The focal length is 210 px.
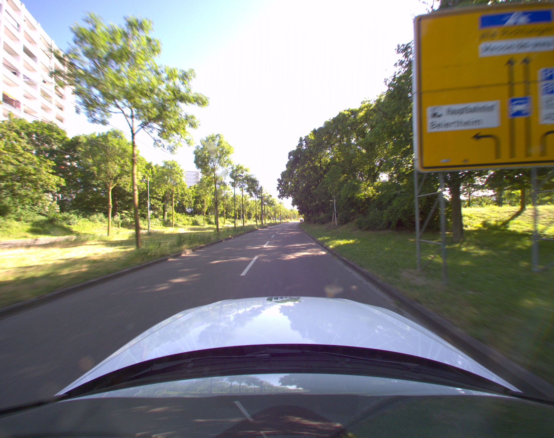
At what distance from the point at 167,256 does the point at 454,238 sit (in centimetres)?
1189

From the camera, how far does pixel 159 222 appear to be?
4078 cm

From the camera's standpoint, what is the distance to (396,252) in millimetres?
6927

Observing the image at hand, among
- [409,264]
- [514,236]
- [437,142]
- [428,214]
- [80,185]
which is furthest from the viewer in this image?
[80,185]

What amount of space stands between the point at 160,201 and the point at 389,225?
157 ft

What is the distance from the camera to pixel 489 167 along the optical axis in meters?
3.87

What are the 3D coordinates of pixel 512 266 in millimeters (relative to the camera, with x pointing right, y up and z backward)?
(5634, -1165, -5053)

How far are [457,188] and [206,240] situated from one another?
1307 cm

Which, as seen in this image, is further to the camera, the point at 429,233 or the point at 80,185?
the point at 80,185

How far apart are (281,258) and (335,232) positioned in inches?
353

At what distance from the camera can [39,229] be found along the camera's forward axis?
2096 centimetres

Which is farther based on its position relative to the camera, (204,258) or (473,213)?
(473,213)

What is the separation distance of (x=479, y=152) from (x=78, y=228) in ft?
116

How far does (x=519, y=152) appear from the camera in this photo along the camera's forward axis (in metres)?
3.79

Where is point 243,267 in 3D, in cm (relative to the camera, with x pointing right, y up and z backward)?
(-122, -157, -668)

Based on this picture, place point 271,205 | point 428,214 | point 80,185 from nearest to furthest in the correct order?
point 428,214, point 80,185, point 271,205

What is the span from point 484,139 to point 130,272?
29.4 feet

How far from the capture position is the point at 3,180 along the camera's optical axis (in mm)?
21575

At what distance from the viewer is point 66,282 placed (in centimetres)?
468

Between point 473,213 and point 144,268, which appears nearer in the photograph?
point 144,268

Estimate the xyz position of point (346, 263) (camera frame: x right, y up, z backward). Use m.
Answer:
(2.19, -1.52, -6.94)

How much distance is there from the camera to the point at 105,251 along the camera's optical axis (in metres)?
9.68

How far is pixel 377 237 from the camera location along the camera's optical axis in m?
11.5
